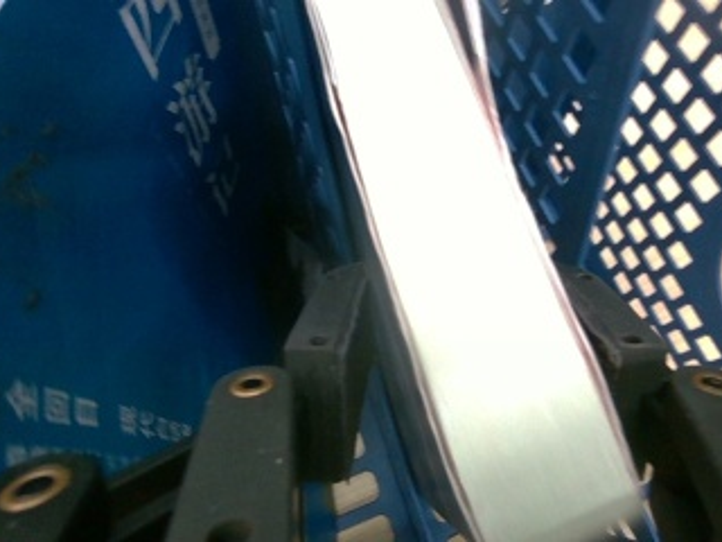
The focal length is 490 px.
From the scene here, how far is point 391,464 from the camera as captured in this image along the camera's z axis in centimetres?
26.7

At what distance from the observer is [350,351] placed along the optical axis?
0.255 ft

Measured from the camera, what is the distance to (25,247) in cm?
7.4

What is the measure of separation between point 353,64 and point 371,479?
0.235 m

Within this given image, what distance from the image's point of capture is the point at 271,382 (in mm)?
72

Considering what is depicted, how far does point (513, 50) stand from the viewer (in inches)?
6.85

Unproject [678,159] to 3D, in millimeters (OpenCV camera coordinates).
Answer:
(153, -54, 220)

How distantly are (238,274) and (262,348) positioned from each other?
0.035m

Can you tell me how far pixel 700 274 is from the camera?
0.726 feet

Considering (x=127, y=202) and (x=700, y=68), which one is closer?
(x=127, y=202)

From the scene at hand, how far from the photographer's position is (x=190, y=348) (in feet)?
0.417

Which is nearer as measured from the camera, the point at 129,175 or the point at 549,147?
the point at 129,175

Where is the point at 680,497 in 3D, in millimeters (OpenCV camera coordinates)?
(43, 30, 61)

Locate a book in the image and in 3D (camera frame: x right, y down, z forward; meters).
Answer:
(461, 226), at (0.018, -0.008, 0.088)

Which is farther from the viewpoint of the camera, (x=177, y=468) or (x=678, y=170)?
(x=678, y=170)

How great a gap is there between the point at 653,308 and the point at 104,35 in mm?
280

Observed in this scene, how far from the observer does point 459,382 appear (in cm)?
7.3

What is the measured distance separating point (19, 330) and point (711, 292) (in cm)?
26.0
